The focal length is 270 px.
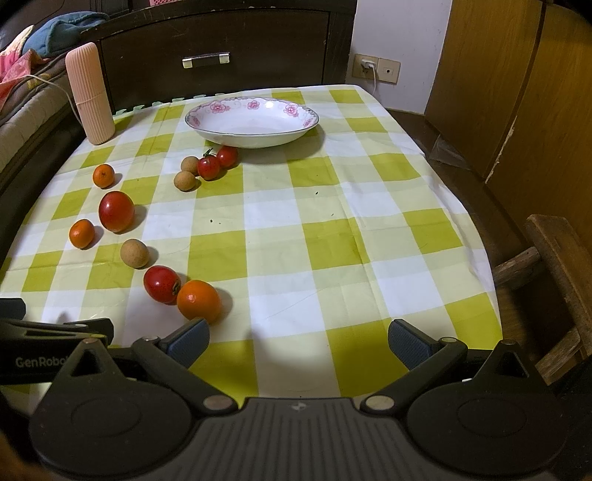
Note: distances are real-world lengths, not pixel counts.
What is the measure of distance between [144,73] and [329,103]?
0.37 metres

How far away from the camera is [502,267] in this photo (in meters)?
0.41

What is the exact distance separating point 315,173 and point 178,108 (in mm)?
321

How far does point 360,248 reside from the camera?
258 mm

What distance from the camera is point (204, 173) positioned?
11.81 inches

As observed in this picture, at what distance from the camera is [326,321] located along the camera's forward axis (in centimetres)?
21.3

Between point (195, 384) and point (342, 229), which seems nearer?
point (195, 384)

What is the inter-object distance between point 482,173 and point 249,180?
688mm

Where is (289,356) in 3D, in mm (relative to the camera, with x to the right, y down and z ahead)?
(-5, 73, 195)

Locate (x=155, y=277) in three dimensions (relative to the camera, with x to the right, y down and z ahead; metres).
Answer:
(-0.114, 0.016, 0.202)

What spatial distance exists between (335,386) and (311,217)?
0.545ft

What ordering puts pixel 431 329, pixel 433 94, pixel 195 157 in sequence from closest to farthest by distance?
pixel 431 329, pixel 195 157, pixel 433 94

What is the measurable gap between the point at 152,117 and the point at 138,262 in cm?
35.1

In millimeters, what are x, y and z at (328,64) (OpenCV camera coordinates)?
(61, -374, 438)

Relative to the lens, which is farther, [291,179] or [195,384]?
[291,179]

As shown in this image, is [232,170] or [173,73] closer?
[232,170]

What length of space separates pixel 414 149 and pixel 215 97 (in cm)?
37.7

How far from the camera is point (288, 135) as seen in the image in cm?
29.7

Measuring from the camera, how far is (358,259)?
25.0 cm

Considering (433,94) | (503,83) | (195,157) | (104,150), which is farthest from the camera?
(433,94)

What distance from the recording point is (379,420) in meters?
0.05

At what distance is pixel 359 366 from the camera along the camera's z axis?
19.1cm

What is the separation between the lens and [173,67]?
40.3cm
